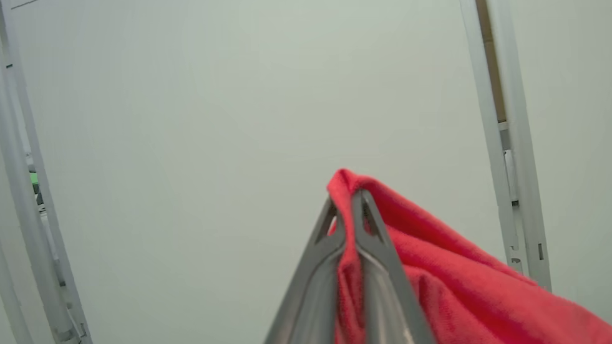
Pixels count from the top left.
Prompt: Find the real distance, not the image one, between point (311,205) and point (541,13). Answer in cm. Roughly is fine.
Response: 60

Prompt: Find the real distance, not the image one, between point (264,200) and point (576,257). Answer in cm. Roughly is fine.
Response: 65

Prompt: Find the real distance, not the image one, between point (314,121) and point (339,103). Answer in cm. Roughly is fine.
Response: 6

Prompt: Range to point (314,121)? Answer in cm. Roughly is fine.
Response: 63

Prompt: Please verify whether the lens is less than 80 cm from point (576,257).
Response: Yes

